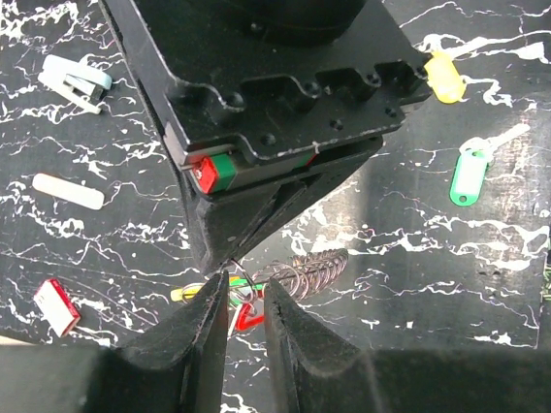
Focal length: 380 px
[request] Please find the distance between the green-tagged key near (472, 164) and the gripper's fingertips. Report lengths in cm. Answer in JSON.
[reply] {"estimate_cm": 27.2}
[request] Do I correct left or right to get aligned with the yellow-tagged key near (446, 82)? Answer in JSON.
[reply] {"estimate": "right"}
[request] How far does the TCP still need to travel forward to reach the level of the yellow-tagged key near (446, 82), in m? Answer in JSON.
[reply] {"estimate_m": 0.237}
